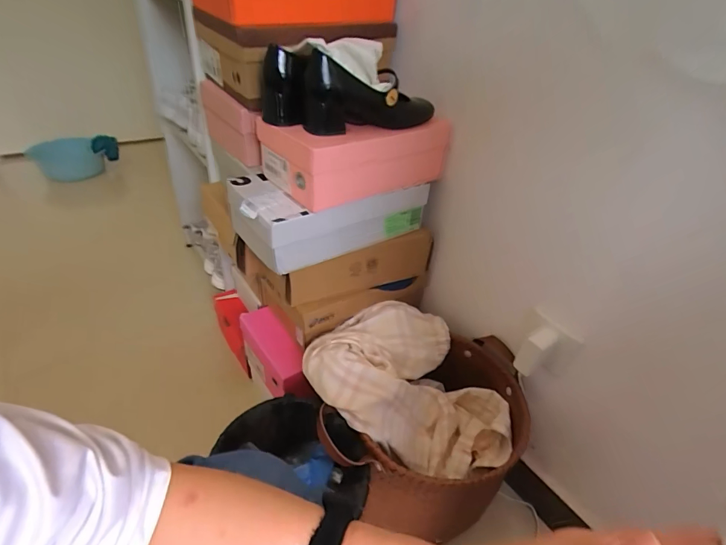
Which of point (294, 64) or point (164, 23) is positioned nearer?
point (294, 64)

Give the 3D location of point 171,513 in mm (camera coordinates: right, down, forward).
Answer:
(-120, 151, 247)

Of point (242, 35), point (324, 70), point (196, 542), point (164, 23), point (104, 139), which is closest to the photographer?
point (196, 542)

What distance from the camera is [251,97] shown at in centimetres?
65.4

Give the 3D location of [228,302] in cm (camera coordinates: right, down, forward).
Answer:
(-35.8, 8.1, 105.5)

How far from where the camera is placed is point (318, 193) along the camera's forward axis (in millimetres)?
599

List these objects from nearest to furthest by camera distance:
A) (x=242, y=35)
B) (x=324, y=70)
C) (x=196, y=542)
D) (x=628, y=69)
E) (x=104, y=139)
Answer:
(x=196, y=542) → (x=324, y=70) → (x=242, y=35) → (x=628, y=69) → (x=104, y=139)

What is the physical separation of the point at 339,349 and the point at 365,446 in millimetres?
155

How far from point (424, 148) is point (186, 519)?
0.605m

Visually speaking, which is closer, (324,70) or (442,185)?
(324,70)

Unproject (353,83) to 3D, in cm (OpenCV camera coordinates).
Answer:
(-1.4, -27.6, 57.6)

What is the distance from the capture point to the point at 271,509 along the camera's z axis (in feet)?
0.849

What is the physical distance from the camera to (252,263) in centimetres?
80.1

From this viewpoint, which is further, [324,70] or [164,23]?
[164,23]

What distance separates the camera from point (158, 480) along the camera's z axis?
25.5 centimetres

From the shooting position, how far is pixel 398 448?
0.622 metres

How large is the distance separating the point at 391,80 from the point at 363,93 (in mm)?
78

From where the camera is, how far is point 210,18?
0.670 metres

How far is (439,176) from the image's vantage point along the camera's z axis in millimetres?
737

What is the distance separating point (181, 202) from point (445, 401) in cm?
112.9

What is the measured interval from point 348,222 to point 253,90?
0.262 m

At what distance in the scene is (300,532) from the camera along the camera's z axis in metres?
0.249

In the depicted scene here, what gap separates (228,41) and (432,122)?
0.359 m
